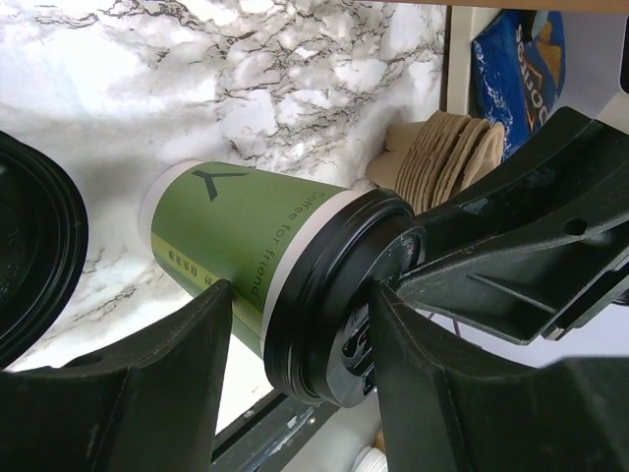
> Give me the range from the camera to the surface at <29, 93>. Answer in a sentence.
The estimated depth of the surface at <29, 93> from the camera is 13.7 cm.
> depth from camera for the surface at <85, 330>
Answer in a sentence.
The surface at <85, 330> appears at a camera distance of 18.9 cm.
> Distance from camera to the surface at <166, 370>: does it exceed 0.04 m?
yes
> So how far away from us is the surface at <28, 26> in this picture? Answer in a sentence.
The range from the camera to the surface at <28, 26> is 13.0 cm.
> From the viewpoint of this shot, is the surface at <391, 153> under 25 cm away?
no
